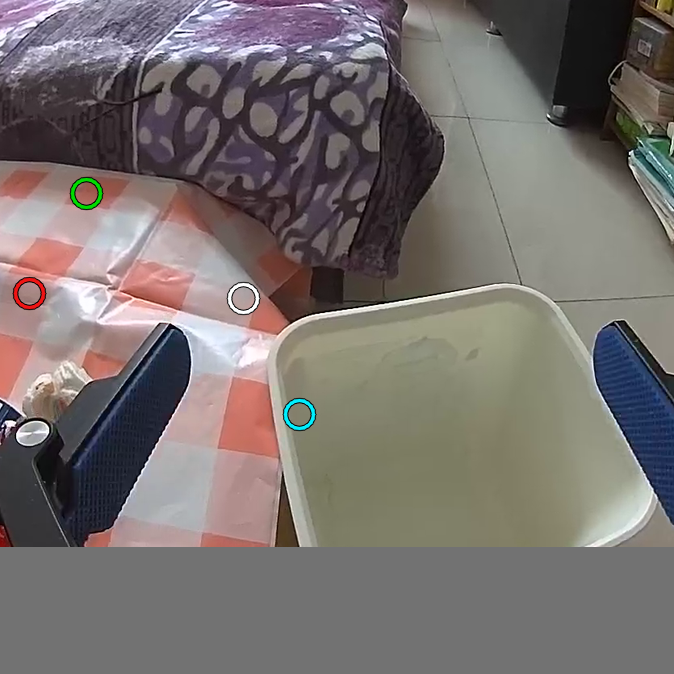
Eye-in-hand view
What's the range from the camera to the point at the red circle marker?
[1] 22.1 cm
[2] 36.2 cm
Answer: [2] 36.2 cm
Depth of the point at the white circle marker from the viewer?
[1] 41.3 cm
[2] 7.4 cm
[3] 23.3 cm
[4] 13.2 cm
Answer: [1] 41.3 cm
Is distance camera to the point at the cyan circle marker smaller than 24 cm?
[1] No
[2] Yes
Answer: [1] No
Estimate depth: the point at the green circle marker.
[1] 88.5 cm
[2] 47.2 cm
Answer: [2] 47.2 cm
